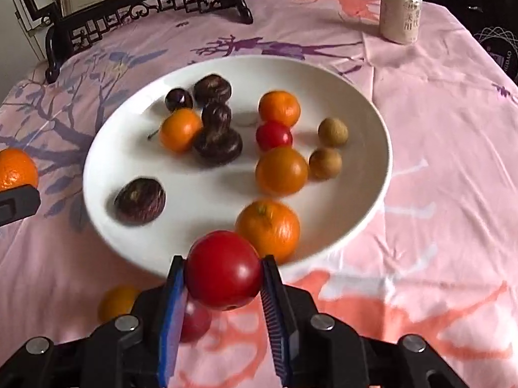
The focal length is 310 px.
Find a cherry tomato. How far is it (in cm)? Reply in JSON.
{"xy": [223, 265], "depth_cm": 10.8}
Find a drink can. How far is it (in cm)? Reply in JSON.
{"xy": [400, 4], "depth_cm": 32.4}
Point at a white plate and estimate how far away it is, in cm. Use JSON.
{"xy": [206, 200], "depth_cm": 24.1}
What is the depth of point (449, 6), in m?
1.600
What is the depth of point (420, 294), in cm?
16.5
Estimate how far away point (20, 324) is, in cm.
19.6
